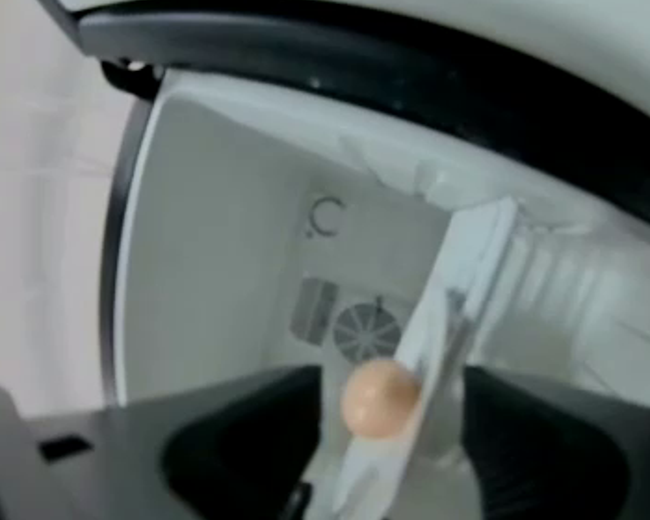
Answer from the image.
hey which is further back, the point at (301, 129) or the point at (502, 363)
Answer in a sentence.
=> The point at (502, 363) is the farther one.
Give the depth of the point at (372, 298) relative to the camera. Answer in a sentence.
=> The camera is 329mm from the point at (372, 298).
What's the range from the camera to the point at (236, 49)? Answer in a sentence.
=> The point at (236, 49) sits about 68mm away.
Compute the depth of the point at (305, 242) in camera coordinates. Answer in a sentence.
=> The point at (305, 242) sits about 342mm away.
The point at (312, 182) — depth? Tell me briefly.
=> 323mm or so.
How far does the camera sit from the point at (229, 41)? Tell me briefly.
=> Roughly 66mm from the viewpoint.
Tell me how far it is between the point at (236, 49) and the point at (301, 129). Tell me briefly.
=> approx 72mm
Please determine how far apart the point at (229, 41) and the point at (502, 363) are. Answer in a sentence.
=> The distance is about 390mm.
